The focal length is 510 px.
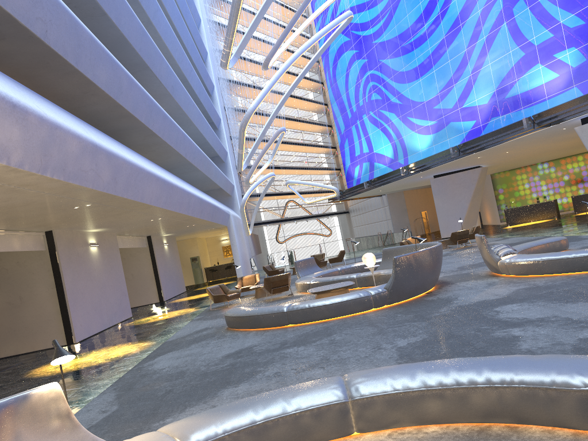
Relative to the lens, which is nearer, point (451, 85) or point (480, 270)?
point (480, 270)

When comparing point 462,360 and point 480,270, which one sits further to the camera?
point 480,270

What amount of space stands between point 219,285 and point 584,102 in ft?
46.8

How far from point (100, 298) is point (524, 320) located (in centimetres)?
1447

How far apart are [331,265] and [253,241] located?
2109 centimetres

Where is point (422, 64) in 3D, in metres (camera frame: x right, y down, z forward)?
(7.26, -9.80, 28.77)

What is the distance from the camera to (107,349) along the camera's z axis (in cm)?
1241

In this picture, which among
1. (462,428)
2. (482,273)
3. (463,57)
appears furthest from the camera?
(463,57)

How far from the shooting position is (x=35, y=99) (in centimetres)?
797

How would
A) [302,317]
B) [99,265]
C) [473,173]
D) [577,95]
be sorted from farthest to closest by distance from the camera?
1. [473,173]
2. [577,95]
3. [99,265]
4. [302,317]

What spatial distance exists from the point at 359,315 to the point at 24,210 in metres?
7.32

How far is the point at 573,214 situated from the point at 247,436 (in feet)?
105

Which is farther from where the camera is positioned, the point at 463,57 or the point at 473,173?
the point at 473,173

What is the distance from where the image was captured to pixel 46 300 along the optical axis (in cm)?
1509

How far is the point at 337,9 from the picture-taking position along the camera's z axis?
122ft

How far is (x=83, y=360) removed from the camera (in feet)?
37.5

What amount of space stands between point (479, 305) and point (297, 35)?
17.0 m

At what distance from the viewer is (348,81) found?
1480 inches

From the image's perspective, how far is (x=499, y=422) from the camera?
12.5ft

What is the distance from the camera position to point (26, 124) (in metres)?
7.05

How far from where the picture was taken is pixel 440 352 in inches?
245

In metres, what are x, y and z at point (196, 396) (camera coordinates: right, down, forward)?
(-1.24, 2.01, 6.46)

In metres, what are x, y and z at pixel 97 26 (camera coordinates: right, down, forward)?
(-5.89, -6.36, 15.28)
